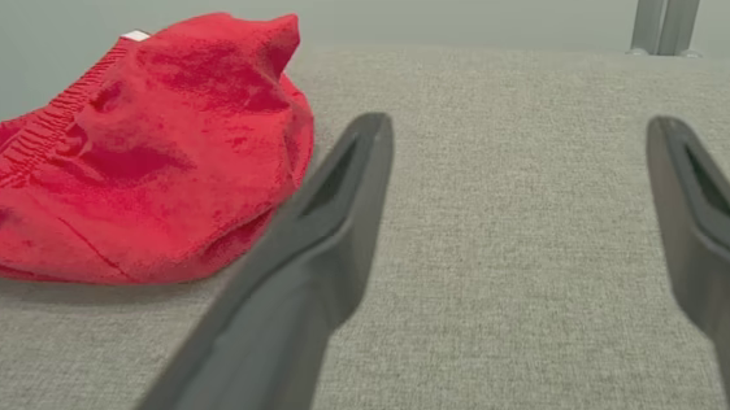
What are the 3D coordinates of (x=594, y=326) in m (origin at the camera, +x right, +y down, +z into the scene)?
(0.090, 0.048, 0.246)

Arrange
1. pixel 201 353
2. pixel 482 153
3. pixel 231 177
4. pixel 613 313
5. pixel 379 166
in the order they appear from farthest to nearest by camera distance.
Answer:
1. pixel 482 153
2. pixel 231 177
3. pixel 613 313
4. pixel 379 166
5. pixel 201 353

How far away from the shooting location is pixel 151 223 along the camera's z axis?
10.94 inches

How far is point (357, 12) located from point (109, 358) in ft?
1.91

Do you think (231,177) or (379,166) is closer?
(379,166)

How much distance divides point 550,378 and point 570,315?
0.03m

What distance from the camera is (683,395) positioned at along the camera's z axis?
22.1cm

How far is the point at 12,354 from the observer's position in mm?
276

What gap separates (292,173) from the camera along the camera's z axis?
1.037 ft

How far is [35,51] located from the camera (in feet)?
2.88

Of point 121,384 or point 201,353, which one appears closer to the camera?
point 201,353

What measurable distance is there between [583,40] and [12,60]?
732 millimetres

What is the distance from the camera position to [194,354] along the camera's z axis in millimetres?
75

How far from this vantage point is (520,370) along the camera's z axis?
0.24 m

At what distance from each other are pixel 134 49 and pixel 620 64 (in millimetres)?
310

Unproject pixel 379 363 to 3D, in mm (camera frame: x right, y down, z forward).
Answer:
(7, 58, 248)

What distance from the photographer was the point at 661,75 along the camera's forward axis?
0.40 meters

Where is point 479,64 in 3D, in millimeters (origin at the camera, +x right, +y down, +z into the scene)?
(80, -98, 433)

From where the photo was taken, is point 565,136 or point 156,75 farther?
point 565,136

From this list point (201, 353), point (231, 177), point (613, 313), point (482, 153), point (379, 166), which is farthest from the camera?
point (482, 153)

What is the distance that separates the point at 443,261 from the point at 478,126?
0.362 feet

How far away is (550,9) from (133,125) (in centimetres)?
57.4

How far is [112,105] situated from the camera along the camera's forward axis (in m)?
0.29
